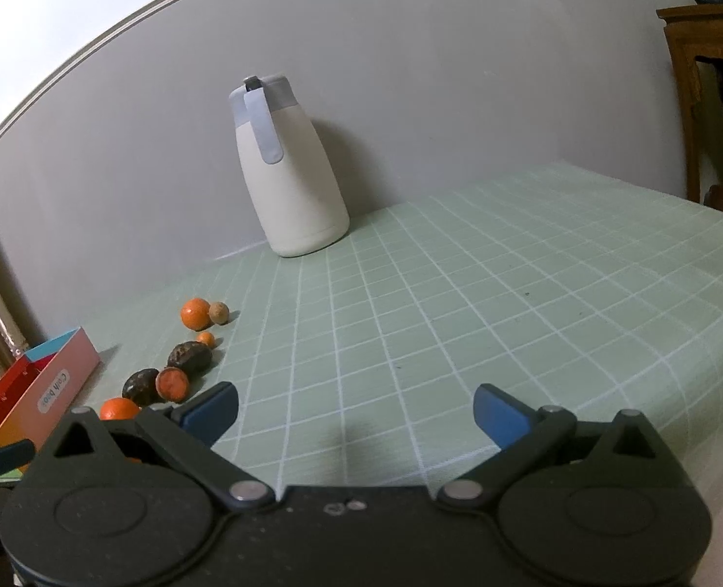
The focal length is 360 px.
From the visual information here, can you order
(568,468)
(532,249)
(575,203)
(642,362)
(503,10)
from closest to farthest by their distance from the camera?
(568,468), (642,362), (532,249), (575,203), (503,10)

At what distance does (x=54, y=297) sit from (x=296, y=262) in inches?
26.72

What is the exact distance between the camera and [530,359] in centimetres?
20.9

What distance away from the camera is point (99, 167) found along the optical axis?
1.848 feet

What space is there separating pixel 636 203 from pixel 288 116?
0.488 m

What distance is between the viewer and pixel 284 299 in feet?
1.356

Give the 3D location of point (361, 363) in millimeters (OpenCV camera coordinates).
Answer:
(0, 52, 265)

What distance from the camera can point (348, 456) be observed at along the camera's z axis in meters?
0.187

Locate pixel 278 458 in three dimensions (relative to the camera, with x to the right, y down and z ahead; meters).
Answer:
(-0.050, 0.099, 0.199)

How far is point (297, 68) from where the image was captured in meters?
0.539

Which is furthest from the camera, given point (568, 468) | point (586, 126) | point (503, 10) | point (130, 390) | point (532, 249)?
point (586, 126)

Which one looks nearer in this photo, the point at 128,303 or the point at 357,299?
the point at 357,299

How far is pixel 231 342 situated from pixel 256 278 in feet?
0.559

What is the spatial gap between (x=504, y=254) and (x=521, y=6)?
0.575 meters

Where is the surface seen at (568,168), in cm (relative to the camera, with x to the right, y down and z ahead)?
(38.9, -23.7, 57.7)

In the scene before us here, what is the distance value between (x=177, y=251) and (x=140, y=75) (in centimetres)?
36.6

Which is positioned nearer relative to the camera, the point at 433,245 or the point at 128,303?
the point at 433,245

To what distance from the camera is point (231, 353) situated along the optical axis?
340mm

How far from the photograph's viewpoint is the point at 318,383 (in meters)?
0.258

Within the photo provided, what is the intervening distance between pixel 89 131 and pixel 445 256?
72.0 cm

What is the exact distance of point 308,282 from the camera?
437 mm

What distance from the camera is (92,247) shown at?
62.8cm

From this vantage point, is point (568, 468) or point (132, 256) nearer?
point (568, 468)
